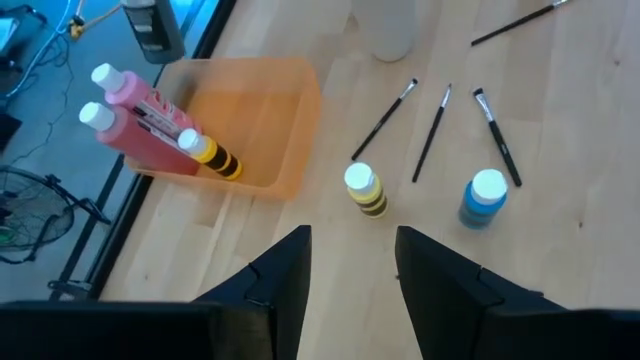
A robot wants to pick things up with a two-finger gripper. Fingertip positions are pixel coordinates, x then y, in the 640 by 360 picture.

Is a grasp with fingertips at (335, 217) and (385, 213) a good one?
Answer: No

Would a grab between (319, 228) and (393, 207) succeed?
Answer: No

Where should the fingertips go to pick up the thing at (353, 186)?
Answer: [[342, 201], [388, 176]]

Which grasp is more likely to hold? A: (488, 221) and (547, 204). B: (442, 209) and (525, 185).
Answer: B

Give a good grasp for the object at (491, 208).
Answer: [[453, 186], [515, 211]]

